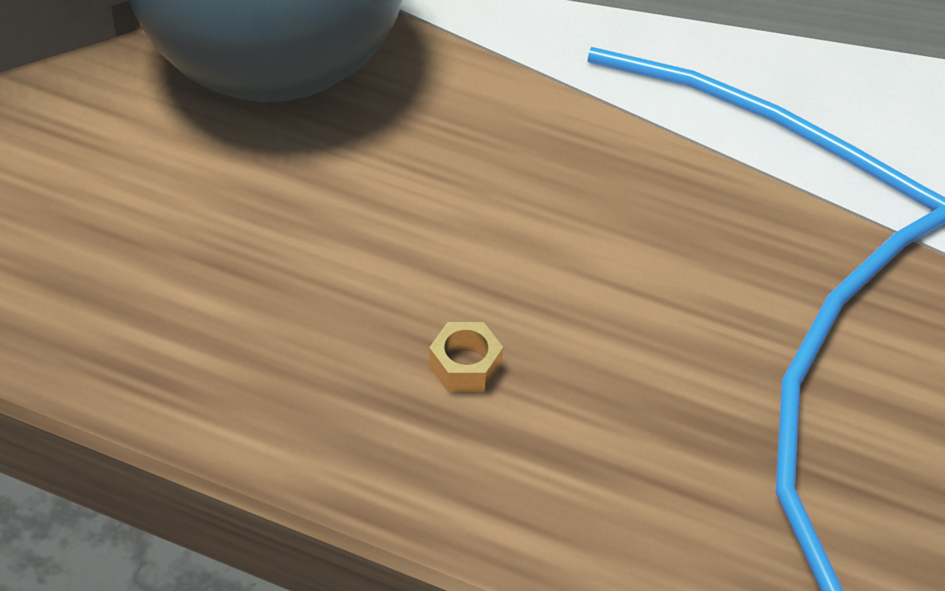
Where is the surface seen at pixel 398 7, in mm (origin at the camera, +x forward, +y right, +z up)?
(367, -16, 64)

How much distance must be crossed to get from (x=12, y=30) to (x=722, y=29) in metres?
0.168

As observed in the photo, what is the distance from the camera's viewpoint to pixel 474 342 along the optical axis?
1.112ft

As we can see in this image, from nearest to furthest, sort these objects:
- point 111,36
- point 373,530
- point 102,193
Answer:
point 373,530 → point 102,193 → point 111,36

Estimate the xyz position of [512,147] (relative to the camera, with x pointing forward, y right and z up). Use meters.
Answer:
(0.379, 0.009, 0.034)

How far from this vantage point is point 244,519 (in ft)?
1.053

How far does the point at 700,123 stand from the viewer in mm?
384

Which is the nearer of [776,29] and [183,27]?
[183,27]

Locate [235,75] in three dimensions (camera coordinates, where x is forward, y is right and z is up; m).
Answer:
(0.356, -0.051, 0.047)

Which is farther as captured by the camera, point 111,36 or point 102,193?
point 111,36

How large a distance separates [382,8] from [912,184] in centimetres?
12.3

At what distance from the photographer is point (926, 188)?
368 millimetres

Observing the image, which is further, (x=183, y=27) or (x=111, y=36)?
(x=111, y=36)

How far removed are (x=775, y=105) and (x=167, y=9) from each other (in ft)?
0.457

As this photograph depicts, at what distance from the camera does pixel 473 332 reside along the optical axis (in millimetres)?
337

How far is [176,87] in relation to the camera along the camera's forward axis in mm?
388

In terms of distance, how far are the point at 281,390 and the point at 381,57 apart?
0.328 feet

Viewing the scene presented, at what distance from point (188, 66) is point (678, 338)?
0.394ft

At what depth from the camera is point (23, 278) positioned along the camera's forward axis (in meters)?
0.350

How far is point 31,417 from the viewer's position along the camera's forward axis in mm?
329

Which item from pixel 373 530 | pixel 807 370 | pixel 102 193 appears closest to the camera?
pixel 373 530

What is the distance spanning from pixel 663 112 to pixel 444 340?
8.8cm

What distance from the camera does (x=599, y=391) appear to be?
336mm
